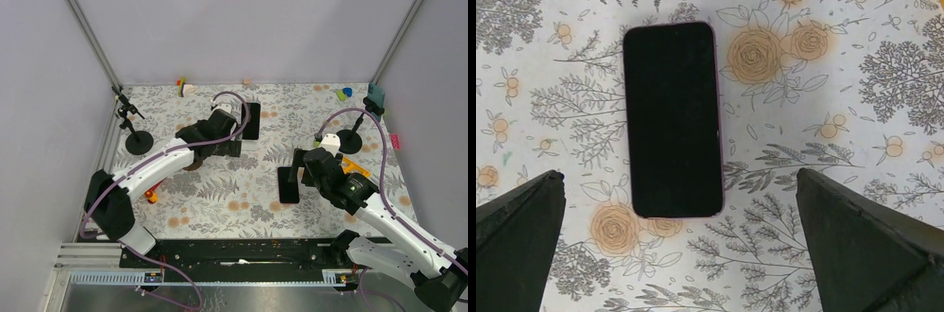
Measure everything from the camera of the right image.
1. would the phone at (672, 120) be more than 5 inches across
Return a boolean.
False
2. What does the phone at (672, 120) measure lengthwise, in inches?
5.7
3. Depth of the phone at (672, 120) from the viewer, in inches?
12.1
